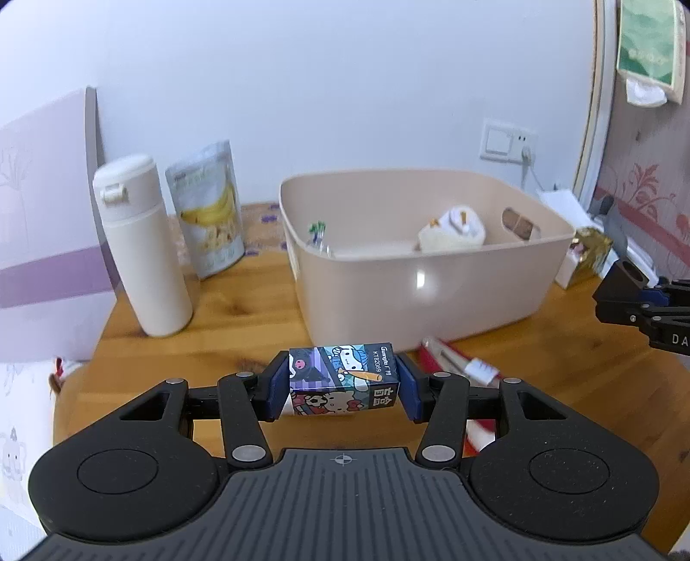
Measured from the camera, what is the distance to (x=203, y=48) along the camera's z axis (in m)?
0.407

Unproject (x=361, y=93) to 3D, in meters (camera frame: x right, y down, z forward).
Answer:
(0.034, -0.351, 0.525)

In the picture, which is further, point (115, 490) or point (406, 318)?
point (406, 318)

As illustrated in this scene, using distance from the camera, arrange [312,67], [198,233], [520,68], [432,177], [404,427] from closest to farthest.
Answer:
[404,427]
[198,233]
[432,177]
[312,67]
[520,68]

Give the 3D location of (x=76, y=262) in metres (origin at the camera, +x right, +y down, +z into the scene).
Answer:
(-0.501, -0.037, 0.448)

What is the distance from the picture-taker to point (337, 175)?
0.373 meters

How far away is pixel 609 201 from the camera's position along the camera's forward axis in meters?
0.568

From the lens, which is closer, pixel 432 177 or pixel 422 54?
pixel 432 177

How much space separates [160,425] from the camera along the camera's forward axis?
6.4cm

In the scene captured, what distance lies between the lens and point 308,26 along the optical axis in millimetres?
428

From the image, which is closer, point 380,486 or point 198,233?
point 380,486

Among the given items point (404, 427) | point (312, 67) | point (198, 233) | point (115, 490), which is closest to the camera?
point (115, 490)

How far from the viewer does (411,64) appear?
0.507 metres

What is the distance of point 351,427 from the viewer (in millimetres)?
235

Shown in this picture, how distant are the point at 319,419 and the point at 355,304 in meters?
0.098

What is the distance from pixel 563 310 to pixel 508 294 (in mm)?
159

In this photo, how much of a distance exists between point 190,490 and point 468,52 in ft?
2.448

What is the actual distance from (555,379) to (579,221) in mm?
306

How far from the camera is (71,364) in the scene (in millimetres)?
494

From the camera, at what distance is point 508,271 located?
0.823 feet

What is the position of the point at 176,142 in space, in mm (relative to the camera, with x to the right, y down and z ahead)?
(-305, -256, 492)

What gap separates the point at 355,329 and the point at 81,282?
556 millimetres

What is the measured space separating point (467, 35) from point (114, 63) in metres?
0.685
